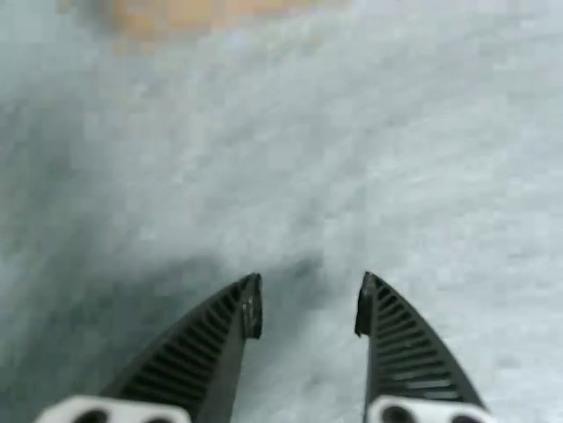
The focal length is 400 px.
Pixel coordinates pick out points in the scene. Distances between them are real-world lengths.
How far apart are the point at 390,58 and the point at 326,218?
0.240 feet

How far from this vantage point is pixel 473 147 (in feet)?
0.513

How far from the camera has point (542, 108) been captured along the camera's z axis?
16.1 cm

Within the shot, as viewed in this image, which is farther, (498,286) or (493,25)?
(493,25)

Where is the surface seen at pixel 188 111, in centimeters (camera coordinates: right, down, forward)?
(-4.1, -4.0, 15.8)

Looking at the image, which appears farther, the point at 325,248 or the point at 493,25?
the point at 493,25

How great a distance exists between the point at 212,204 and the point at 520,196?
0.117 metres

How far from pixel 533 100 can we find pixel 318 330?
12.6cm

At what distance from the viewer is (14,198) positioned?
0.150 metres

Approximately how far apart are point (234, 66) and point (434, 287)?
0.117m

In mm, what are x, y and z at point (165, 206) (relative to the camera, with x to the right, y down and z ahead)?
(-48, -2, 150)

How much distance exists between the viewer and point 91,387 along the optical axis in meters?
0.135

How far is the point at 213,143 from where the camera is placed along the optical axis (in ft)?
0.510

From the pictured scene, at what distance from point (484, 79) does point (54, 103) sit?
17.4 centimetres

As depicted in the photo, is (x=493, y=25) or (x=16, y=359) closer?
(x=16, y=359)

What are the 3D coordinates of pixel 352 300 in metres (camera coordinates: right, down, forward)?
(0.022, 0.032, 0.143)

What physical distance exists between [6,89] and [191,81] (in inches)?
2.94

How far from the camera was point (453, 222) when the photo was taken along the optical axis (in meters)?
0.150

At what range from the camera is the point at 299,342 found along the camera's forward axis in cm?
13.9

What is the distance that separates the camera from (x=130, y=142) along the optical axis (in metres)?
0.155

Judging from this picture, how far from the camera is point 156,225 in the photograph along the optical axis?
0.148 meters
